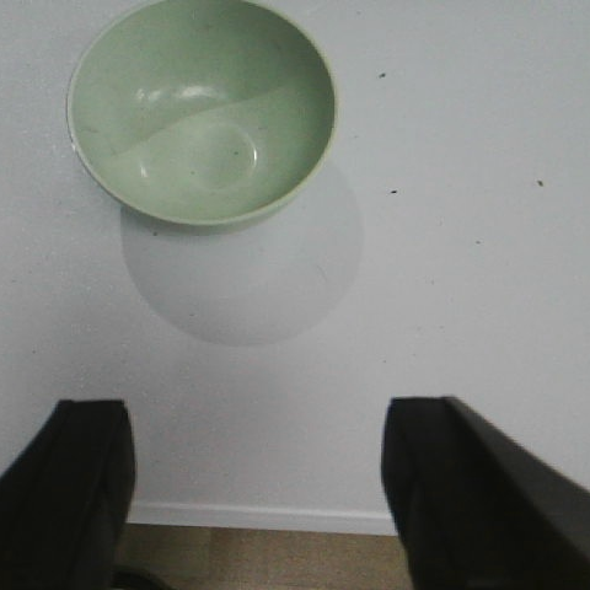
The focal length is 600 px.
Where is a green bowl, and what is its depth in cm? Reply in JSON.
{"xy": [203, 98], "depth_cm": 37.4}
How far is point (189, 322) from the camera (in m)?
0.326
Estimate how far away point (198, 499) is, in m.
0.298
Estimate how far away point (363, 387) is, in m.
0.318
